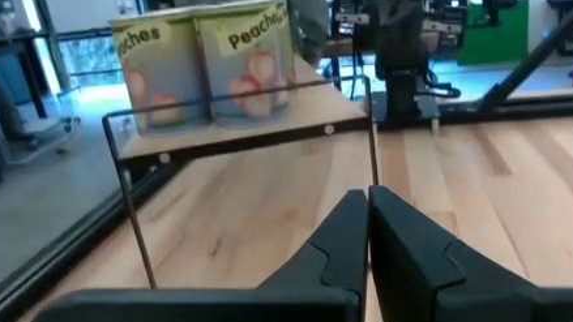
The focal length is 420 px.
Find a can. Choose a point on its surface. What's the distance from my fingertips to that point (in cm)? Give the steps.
Where the fingertips would meet: at (364, 205), depth ≈ 11.0 cm
Can: at (157, 42), depth ≈ 33.1 cm
Forward = object depth - fingertip depth = 33.1 - 11.0 = 22.1 cm
Right of the fingertips ≈ -14.2 cm
Down from the fingertips ≈ -9.0 cm
Distance = √(forward² + right² + down²) = √(22.1² + (-14.2)² + (-9.0)²) = 27.8 cm
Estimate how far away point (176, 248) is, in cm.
45.8
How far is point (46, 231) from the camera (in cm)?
216.2
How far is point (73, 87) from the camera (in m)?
3.98
